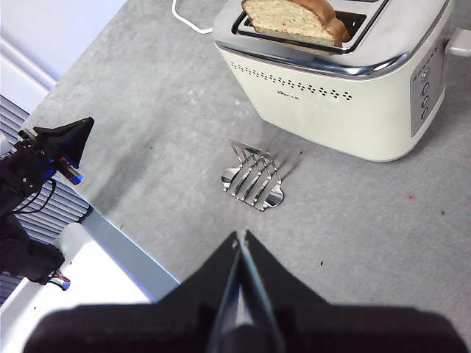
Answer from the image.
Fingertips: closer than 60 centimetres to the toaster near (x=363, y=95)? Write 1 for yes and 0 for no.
1
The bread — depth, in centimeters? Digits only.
31.1
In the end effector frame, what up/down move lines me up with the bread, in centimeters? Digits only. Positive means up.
+9.4
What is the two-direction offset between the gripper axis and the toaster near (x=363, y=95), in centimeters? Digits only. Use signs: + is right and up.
+11.6, +2.8
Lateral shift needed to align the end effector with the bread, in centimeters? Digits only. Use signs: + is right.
+6.5
